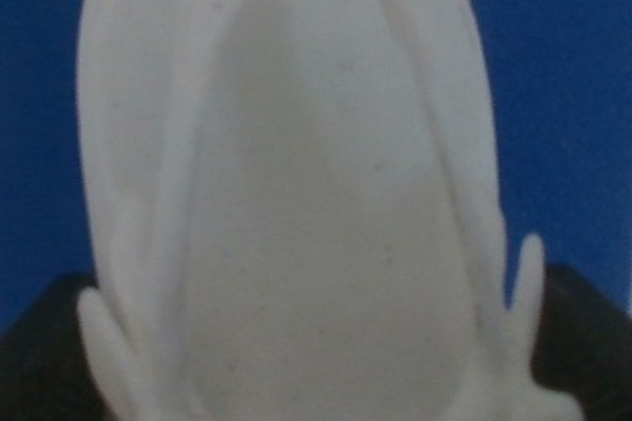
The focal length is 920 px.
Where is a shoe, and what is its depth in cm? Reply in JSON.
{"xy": [309, 344], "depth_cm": 11.9}
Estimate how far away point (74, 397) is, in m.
0.105
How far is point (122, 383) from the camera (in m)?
0.117
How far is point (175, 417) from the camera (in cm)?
11.6
